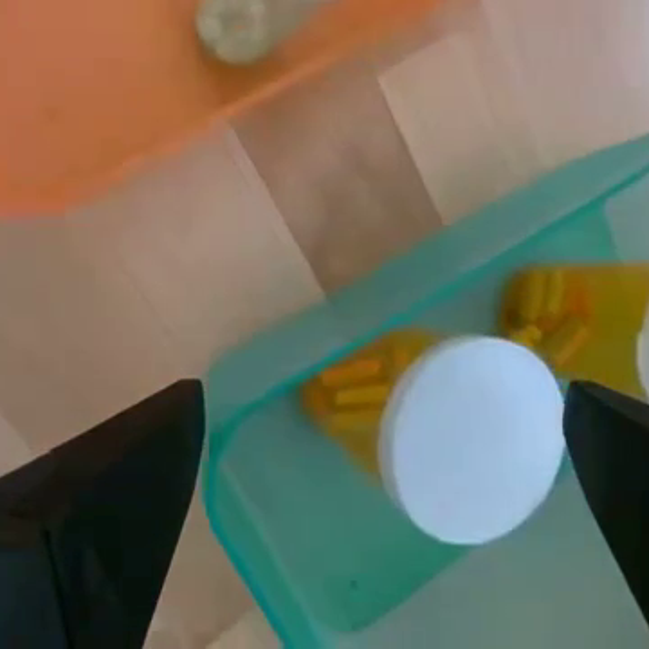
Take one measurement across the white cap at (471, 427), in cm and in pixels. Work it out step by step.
Actual size ~ 4.6 cm
Edge pixels: (471, 338), (471, 543)
Apparent size = 543 - 338 = 205 px
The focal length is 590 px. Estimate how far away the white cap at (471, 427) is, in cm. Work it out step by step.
Depth = focal length * actual size / apparent size = 590 * 4.6 / 205 = 13.2 cm
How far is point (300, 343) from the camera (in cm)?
15.2
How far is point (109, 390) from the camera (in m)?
0.162
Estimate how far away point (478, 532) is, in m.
0.131
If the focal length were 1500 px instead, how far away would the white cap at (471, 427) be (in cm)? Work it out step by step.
Depth = focal length * actual size / apparent size = 1500 * 4.6 / 205 = 33.7 cm
